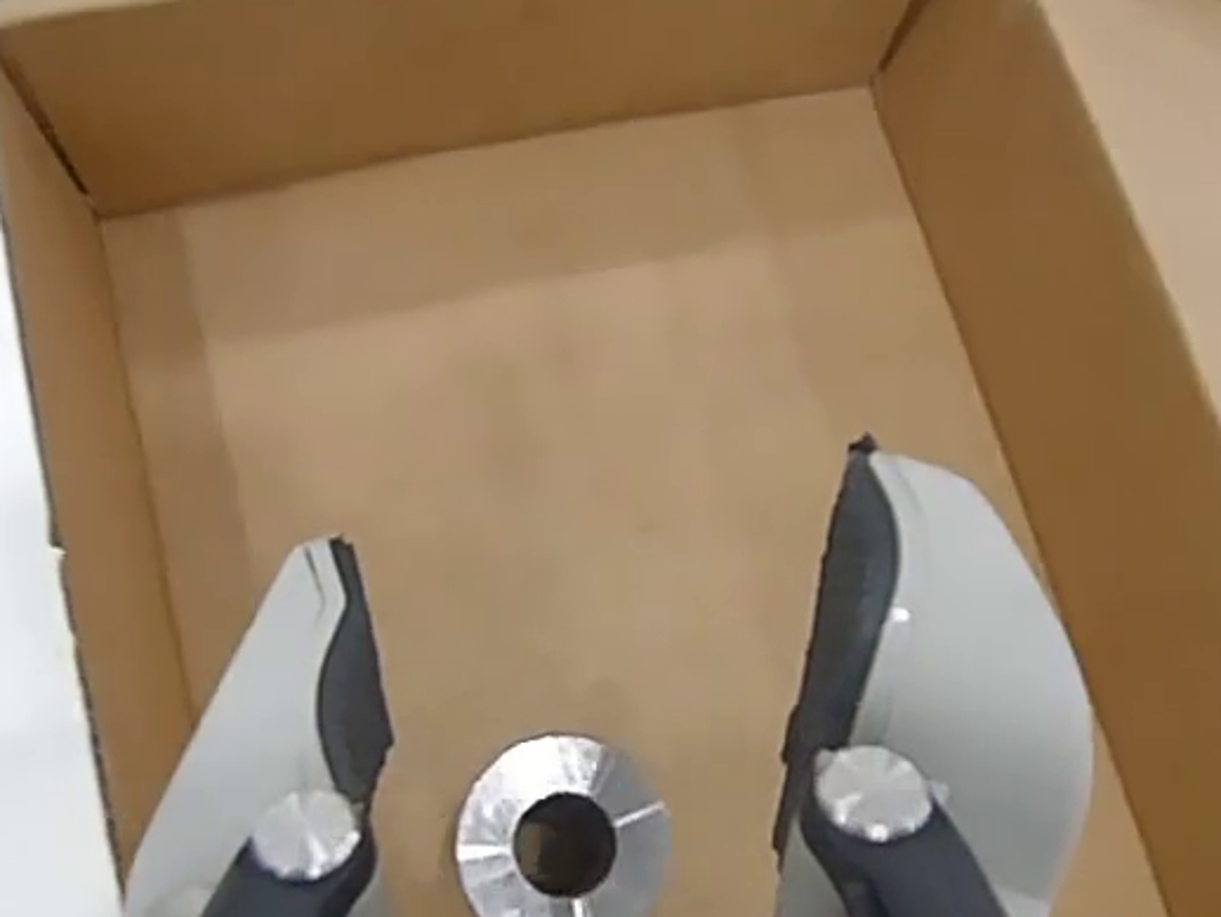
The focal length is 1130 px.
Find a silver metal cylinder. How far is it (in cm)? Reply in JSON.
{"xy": [562, 847], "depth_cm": 23.5}
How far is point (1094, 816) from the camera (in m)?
0.258
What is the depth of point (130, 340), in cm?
25.7
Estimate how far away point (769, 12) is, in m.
0.264
